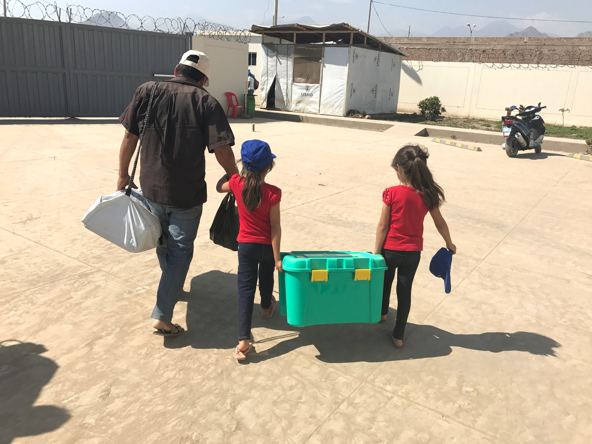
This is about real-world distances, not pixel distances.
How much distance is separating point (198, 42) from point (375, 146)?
8044mm

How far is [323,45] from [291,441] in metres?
18.0

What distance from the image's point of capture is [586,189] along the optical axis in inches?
316

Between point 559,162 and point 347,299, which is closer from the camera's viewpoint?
point 347,299

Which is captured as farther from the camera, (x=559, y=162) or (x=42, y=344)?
(x=559, y=162)

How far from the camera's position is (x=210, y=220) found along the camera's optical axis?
5375 millimetres

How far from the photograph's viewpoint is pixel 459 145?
508 inches

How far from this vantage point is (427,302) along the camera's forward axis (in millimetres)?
3676

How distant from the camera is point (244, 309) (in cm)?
278

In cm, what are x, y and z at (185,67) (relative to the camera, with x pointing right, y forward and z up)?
(-67, 286, 94)

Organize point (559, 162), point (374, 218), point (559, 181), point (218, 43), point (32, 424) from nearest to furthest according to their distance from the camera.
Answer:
point (32, 424) < point (374, 218) < point (559, 181) < point (559, 162) < point (218, 43)

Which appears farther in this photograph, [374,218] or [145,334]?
[374,218]

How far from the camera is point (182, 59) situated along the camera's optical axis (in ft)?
9.53

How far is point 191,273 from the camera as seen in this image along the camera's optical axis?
3.96 metres

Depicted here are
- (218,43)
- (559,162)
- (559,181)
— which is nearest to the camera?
(559,181)

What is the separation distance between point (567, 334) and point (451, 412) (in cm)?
140

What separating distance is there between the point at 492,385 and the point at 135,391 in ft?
6.47

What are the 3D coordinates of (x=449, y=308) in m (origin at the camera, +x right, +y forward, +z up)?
(1.18, 3.59, -0.66)

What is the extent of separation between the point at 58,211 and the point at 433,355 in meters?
4.35

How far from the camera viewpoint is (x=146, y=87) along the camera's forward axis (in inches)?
111

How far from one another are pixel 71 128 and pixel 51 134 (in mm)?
1324

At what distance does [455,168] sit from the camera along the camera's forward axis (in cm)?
948

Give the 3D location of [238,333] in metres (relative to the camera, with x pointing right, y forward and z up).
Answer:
(-0.34, 2.76, -0.66)
